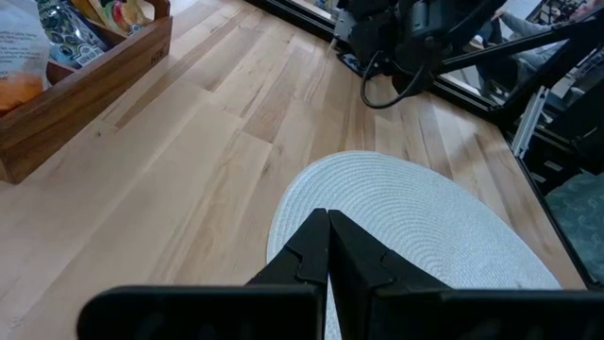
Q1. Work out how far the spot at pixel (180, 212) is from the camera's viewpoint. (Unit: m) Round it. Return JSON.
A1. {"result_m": 0.25}

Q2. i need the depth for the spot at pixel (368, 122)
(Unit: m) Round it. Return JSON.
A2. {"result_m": 0.46}

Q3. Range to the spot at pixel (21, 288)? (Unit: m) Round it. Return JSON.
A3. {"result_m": 0.17}

